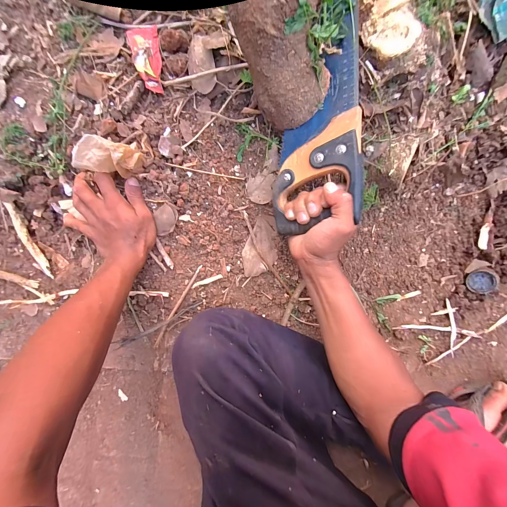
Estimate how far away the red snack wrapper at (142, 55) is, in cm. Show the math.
Opposite edges: (142, 26), (153, 92)
Actual span ≈ 9.3 cm
Span in the image = √((153 − 142)² + (92 − 26)²) = 67 px
Focal length ≈ 240 px
Depth = focal length × actual span ÷ span in the image = 240 × 9.3 ÷ 67 = 33.3 cm
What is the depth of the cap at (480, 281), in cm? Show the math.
Opposite edges: (464, 281), (499, 281)
Actual span ≈ 5.6 cm
Span in the image = 499 − 464 = 35 px
Depth = focal length × actual span ÷ span in the image = 240 × 5.6 ÷ 35 = 38.4 cm
